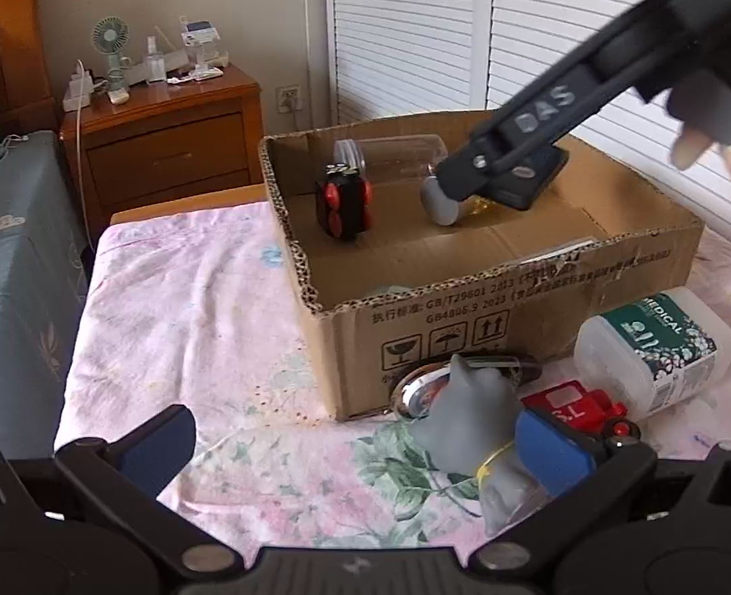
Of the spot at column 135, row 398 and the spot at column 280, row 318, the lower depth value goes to the spot at column 135, row 398.
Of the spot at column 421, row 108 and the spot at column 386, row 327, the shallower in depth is the spot at column 386, row 327.
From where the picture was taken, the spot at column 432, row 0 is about 35.6 inches away.
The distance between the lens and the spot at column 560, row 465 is 4.3 inches.
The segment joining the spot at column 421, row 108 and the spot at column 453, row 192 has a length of 38.3 inches.
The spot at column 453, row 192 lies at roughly 8.1 inches from the camera.
